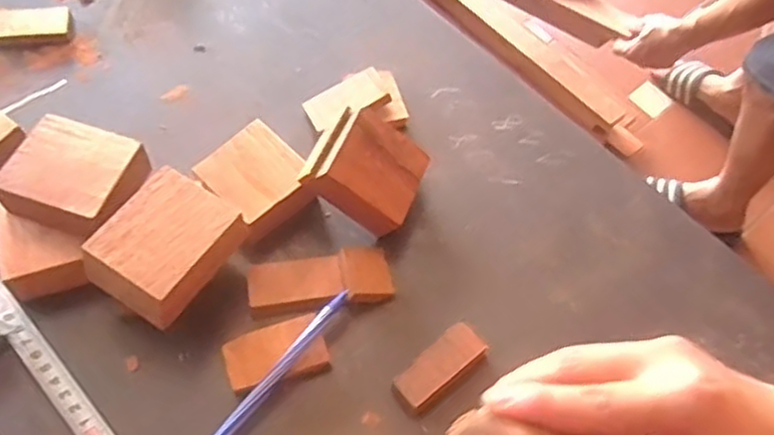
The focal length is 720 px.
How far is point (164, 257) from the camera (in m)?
0.378
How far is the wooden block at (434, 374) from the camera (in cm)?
40.2
